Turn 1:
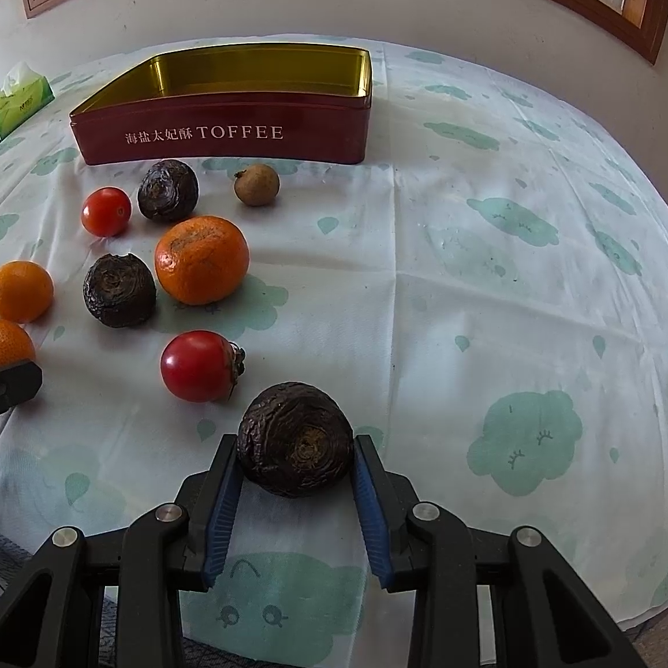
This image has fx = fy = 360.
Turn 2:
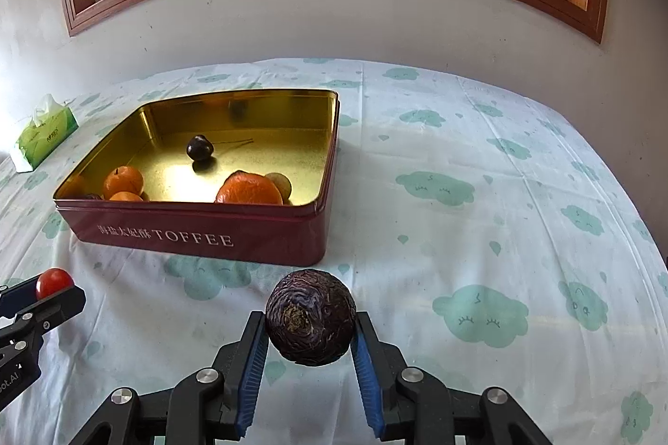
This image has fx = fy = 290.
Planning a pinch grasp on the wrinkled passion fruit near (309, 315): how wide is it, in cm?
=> 3.5cm
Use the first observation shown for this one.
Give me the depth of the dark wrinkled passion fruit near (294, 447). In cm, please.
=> 10.6cm
